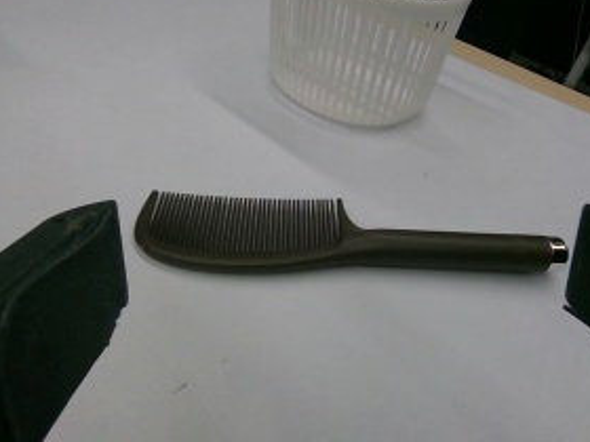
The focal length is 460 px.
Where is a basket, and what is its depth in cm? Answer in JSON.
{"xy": [367, 7], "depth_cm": 26.1}
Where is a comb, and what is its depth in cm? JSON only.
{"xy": [215, 234], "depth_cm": 22.8}
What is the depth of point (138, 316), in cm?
19.3
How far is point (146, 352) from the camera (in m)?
0.182
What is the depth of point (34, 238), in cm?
6.9
